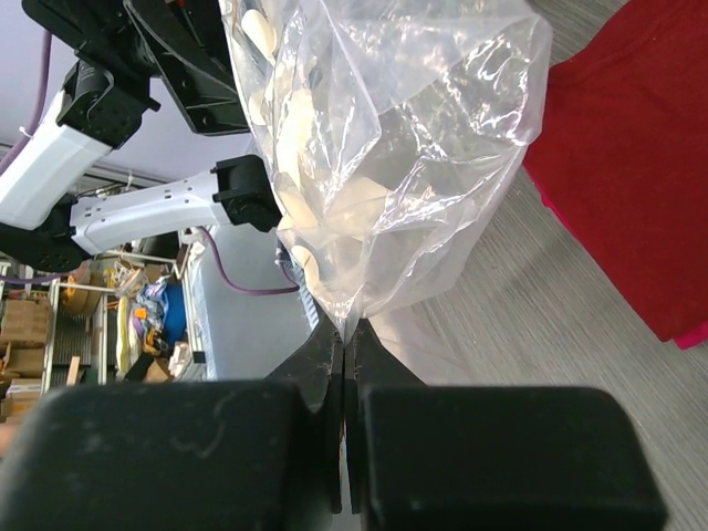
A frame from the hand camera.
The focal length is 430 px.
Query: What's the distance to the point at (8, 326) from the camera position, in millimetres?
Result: about 3073 millimetres
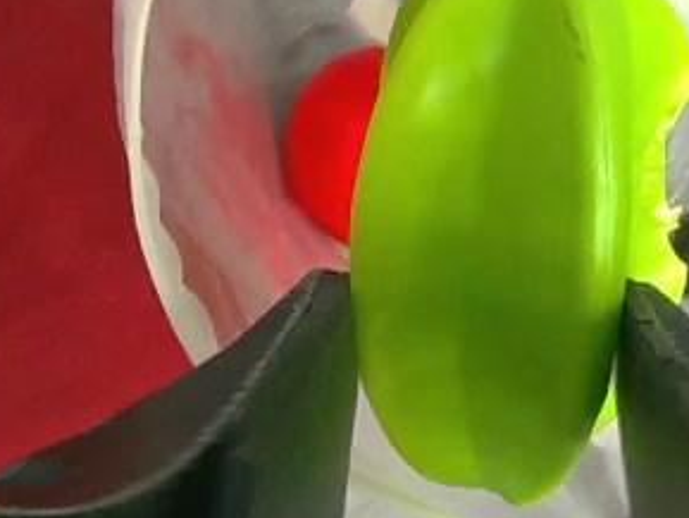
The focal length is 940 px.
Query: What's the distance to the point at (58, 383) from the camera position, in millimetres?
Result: about 312 millimetres
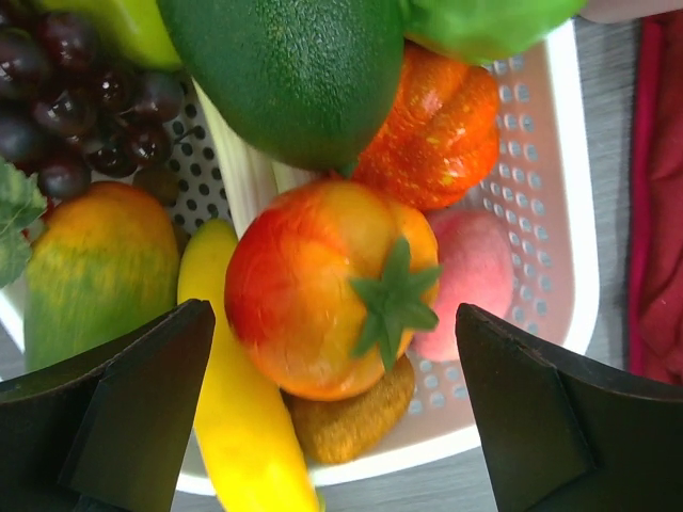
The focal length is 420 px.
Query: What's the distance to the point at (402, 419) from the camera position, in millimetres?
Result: about 203 millimetres
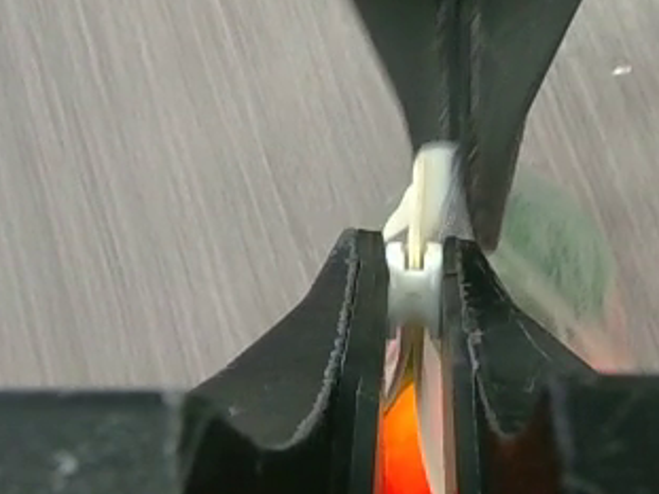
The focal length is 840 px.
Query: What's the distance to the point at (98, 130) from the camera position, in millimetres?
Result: about 505 millimetres
